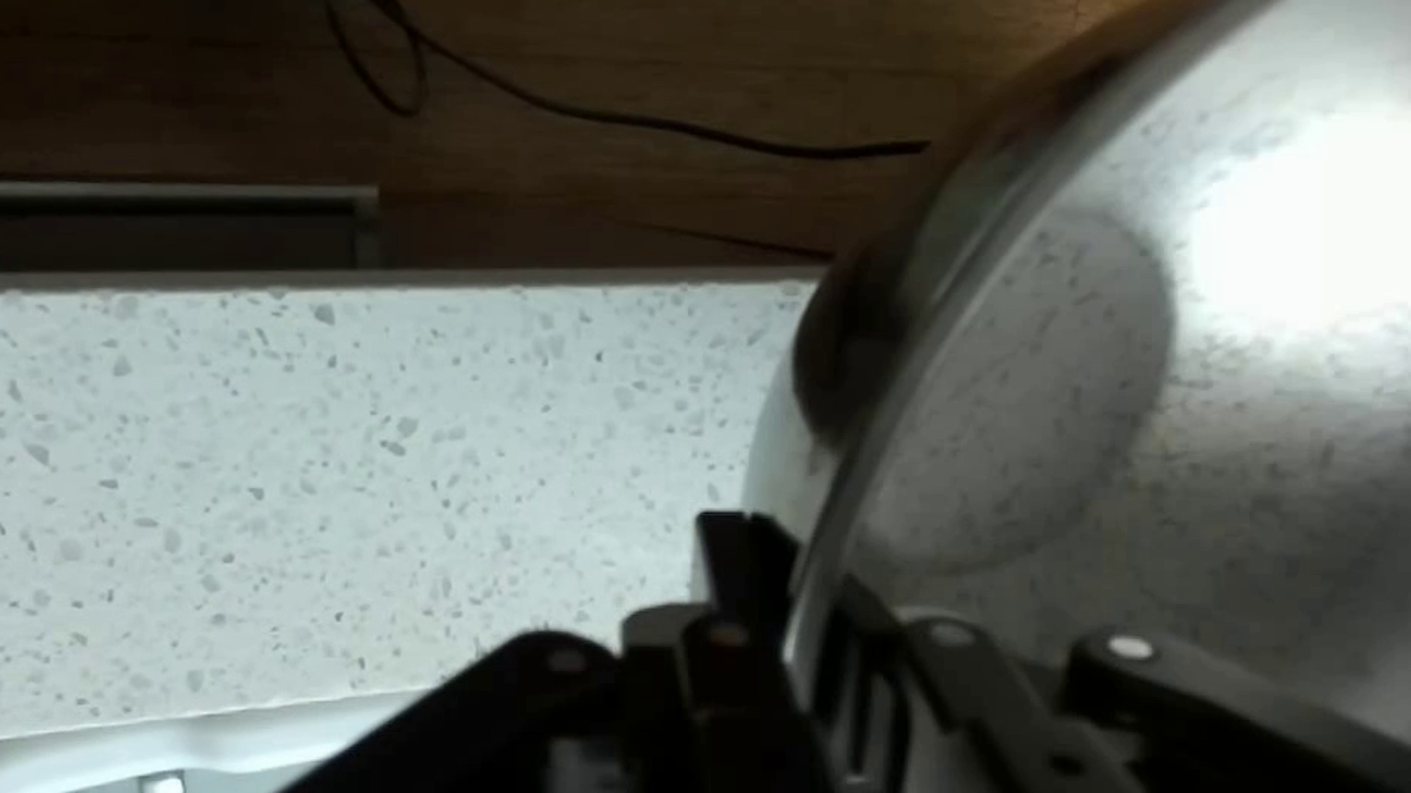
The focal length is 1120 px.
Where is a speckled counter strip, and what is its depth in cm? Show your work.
Pixel: (174, 523)
Edges: (182, 292), (191, 712)
Apparent size = √((191 - 182)² + (712 - 292)²) = 420 px
True size ≈ 9.6 cm
Distance = focal length × true size / apparent size = 1120 × 9.6 / 420 = 25.6 cm
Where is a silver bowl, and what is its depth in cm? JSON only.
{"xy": [1245, 420], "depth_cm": 21.1}
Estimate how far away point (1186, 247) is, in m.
0.20
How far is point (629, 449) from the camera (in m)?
0.27
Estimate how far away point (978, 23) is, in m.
1.24
